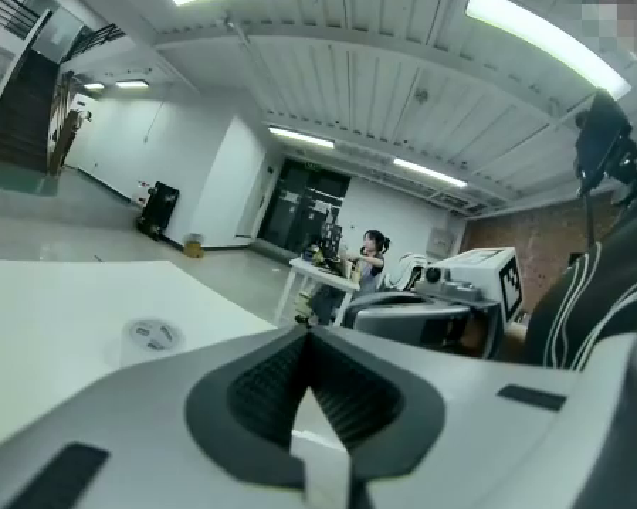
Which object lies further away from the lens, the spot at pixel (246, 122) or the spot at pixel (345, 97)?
the spot at pixel (246, 122)
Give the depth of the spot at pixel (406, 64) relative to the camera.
~0.97 m
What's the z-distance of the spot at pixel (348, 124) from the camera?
~1.93 m
